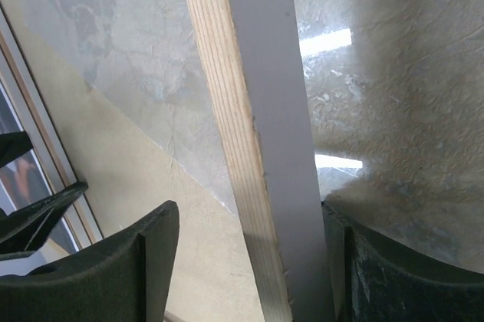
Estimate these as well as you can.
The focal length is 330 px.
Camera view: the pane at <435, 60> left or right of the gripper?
right
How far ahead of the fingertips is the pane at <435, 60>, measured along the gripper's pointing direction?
0.6 centimeters
